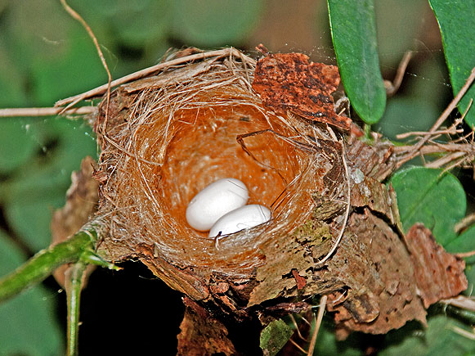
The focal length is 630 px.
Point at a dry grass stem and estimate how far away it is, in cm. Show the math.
Location: (150, 71)
Opposite edges: (56, 104), (240, 51)
Span in pixels = sqrt((240 - 56)**2 + (104 - 51)**2) = 191 px
Actual span ~ 4.3 cm
Distance = focal length * actual span / span in pixels = 630 * 4.3 / 191 = 14.2 cm
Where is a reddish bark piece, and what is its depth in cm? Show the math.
Location: (299, 87)
Opposite edges: (257, 64), (351, 122)
Span in pixels = sqrt((351 - 257)**2 + (122 - 64)**2) = 110 px
Actual span ~ 2.4 cm
Distance = focal length * actual span / span in pixels = 630 * 2.4 / 110 = 13.7 cm
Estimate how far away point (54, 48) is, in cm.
16.3
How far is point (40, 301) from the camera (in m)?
0.15
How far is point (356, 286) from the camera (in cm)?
13.0
